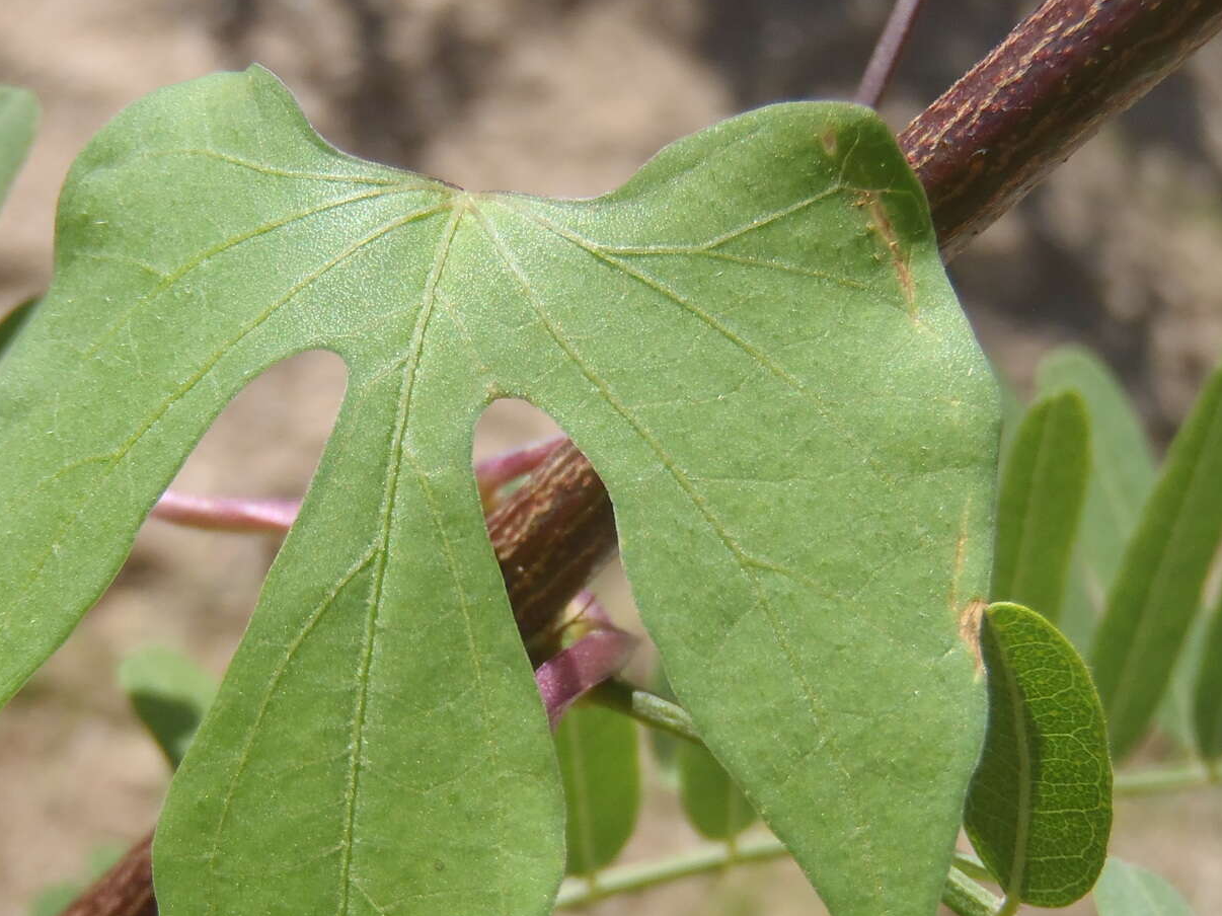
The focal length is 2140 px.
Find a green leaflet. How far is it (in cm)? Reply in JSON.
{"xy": [402, 602], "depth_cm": 10.5}
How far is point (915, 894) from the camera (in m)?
0.098
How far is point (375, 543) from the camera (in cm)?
10.6
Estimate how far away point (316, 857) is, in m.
0.102
